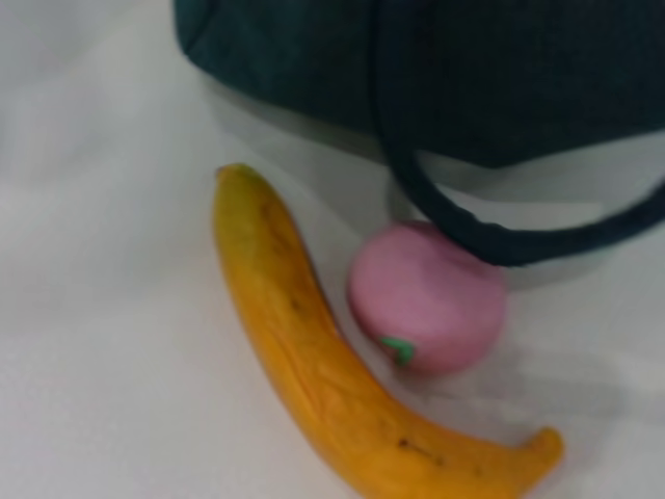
Prompt: If the yellow banana were pushed toward the right edge of the photo, would it get horizontally farther from the pink peach? Return JSON.
Response: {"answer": "no"}

Prompt: Turn this photo 90° to the right: does the yellow banana end up below or above the pink peach? Return JSON.
Response: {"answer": "above"}

